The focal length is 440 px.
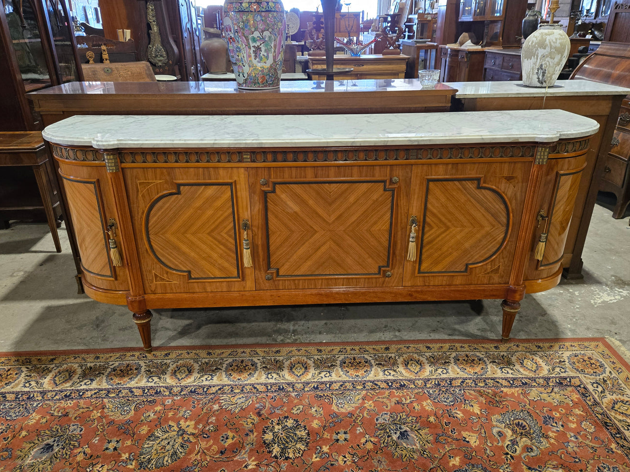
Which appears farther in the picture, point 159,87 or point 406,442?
point 159,87

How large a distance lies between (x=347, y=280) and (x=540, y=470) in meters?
0.95

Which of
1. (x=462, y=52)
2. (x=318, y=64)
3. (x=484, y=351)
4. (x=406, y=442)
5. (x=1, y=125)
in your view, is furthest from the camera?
(x=462, y=52)

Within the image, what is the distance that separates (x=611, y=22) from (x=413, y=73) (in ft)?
9.29

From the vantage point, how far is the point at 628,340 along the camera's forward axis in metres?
2.09

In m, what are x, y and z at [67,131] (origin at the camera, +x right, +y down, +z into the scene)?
(-0.97, -0.41, 1.74)

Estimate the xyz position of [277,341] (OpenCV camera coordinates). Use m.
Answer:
(-0.18, 0.50, 2.12)

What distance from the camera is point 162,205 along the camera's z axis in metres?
1.74

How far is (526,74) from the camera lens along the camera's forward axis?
89.8 inches

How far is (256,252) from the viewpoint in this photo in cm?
182

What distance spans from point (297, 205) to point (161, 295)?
0.71 meters

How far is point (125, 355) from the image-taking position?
2.04m

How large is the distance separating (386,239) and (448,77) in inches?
219

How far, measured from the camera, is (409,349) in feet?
6.72

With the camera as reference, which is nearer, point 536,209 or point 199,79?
point 536,209

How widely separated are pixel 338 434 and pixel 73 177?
4.63 feet

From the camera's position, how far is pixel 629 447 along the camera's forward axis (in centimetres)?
155

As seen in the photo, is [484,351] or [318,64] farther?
[318,64]

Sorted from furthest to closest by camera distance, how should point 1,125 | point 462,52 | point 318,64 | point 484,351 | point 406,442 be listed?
point 462,52 > point 318,64 > point 1,125 > point 484,351 > point 406,442

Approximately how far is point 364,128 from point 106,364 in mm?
1522

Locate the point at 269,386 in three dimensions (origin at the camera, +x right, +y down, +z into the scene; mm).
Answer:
(-189, 625, 1847)

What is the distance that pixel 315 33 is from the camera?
6574 millimetres

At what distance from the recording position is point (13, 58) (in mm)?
2872
